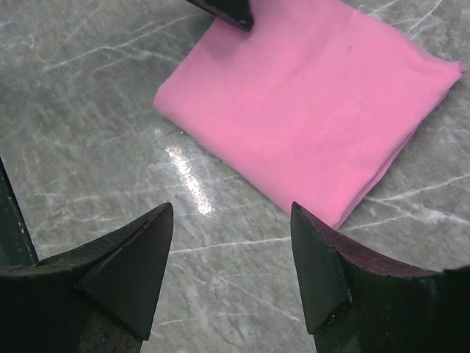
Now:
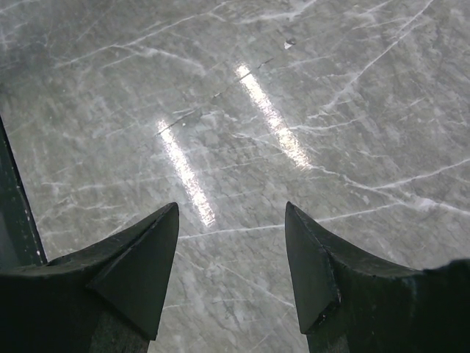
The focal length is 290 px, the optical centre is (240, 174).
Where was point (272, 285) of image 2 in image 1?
[277, 299]
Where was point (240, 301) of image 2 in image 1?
[245, 316]
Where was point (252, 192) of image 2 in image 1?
[255, 204]
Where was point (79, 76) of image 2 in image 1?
[69, 81]
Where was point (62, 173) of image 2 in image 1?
[56, 183]
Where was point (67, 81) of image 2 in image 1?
[56, 85]
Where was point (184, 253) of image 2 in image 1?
[186, 267]
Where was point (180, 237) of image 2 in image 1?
[180, 250]
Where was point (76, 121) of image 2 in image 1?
[68, 128]
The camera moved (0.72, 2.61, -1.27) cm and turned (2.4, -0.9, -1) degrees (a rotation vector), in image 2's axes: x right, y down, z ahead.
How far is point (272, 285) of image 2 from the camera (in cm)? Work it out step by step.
Same point in image 1: (277, 299)
Lens distortion: small
With the camera's turn undone = (277, 299) rotated by (-2.4, 0.9, 1) degrees = (280, 315)
Disparity in y = 315 - 285 = 30 px
Pixels from centre = 315 - 174 = 141 px
Depth = (focal length · move down - pixels from centre · move ahead) / disparity = (290 · 2.61 - 141 · (-1.27)) / 30 = (756.9 - (-179.07)) / 30 = 935.97 / 30 = 31.2 cm
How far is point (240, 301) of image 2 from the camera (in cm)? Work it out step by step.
Same point in image 1: (245, 316)
Lens distortion: small
With the camera's turn undone = (245, 316) rotated by (-2.4, 0.9, 1) degrees = (247, 332)
Disparity in y = 332 - 301 = 31 px
Pixels from centre = 332 - 174 = 158 px
Depth = (focal length · move down - pixels from centre · move ahead) / disparity = (290 · 2.61 - 158 · (-1.27)) / 31 = (756.9 - (-200.66)) / 31 = 957.56 / 31 = 30.9 cm
